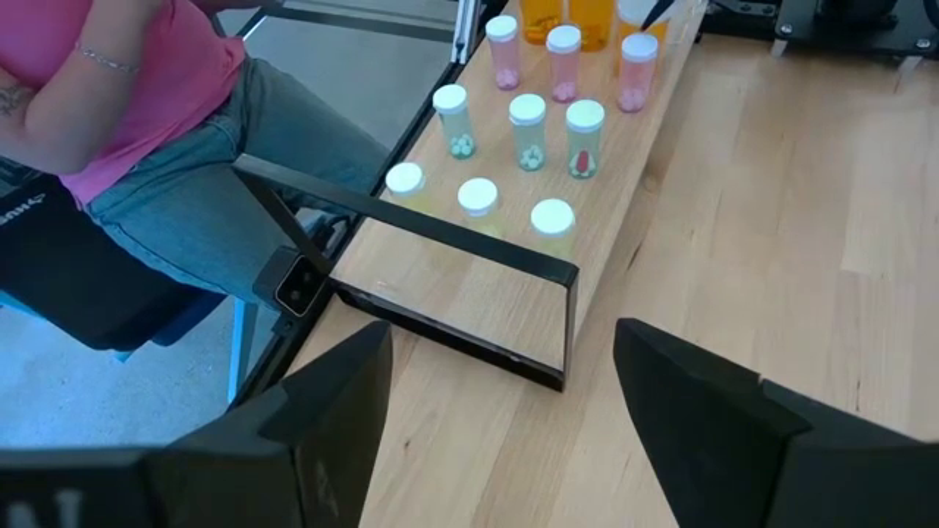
(1) To open up space between the gripper and the small pink medicine bottle at (640, 44), which way should the gripper move sideways?
Solution: Left
(2) Would moving the gripper ahead by 0.2 m carry its fingertips past the small pink medicine bottle at (640, 44)? Answer yes or no.
Solution: No
(3) Would the gripper's fingertips need to travel more than 0.8 m in a straight line to reach the orange bottle at (592, 24)? Answer yes or no.
Solution: No
(4) down or up in the image to bring the gripper closer to the small pink medicine bottle at (640, 44)?
Solution: Up
